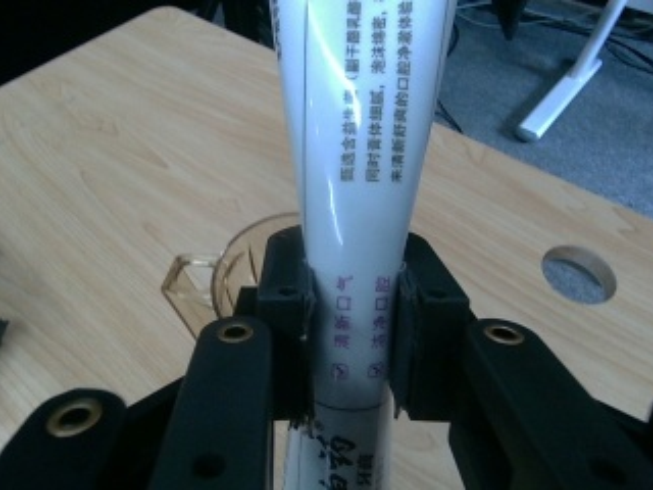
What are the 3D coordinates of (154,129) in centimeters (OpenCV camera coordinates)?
(-16.5, -11.0, 41.3)

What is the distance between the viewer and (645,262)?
1.101 ft

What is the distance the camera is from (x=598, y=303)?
31.5 centimetres

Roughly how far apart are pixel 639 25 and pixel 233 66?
1.684 m

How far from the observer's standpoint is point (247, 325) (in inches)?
2.91

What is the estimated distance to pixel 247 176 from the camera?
1.241ft

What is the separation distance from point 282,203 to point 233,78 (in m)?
0.185

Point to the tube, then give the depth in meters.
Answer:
(358, 154), 0.074 meters

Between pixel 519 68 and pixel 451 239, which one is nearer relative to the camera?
pixel 451 239

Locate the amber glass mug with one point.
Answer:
(219, 276)

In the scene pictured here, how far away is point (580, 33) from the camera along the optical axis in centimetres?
161.8

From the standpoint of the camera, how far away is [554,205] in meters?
0.365

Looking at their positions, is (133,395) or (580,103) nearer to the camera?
(133,395)

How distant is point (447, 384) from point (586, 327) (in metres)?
0.270

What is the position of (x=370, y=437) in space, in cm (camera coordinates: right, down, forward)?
(0.9, 4.1, 9.4)

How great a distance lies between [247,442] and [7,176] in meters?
0.433

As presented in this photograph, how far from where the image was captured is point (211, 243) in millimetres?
337

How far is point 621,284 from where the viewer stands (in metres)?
0.323

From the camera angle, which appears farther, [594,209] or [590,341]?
[594,209]
